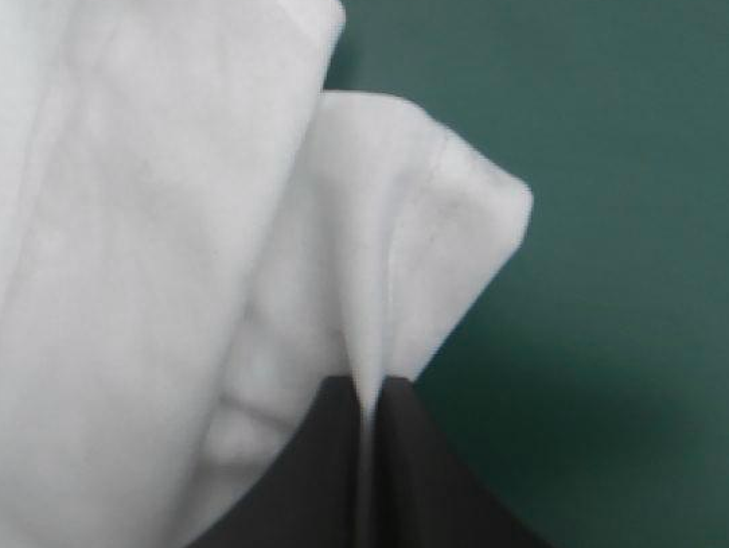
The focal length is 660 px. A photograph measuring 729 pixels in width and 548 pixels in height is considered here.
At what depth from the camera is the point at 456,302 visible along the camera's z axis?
120 millimetres

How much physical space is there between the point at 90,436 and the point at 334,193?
62mm

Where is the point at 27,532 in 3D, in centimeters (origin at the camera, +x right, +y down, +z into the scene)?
(-6.2, 4.7, 12.4)

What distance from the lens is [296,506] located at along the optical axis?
78mm

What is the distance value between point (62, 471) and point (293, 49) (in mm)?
86

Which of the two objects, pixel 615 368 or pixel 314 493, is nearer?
pixel 314 493

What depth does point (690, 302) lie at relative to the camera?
0.125 meters

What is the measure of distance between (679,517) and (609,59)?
87 millimetres

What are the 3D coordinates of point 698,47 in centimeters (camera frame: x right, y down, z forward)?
(6.0, -4.1, 12.0)

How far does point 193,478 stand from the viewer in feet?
0.410

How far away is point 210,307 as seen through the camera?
11.8 cm

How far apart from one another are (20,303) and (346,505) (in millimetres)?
76

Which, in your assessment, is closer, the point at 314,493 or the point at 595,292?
the point at 314,493

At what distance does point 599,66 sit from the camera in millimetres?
121

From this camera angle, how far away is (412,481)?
85mm

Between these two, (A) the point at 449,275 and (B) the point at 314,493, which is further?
(A) the point at 449,275

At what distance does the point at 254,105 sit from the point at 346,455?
0.200ft

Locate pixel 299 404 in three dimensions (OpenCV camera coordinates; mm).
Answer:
(-12, 24, 123)

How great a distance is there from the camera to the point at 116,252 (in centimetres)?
11.9

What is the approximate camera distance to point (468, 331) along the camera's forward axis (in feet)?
0.418

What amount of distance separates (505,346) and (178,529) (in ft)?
0.229
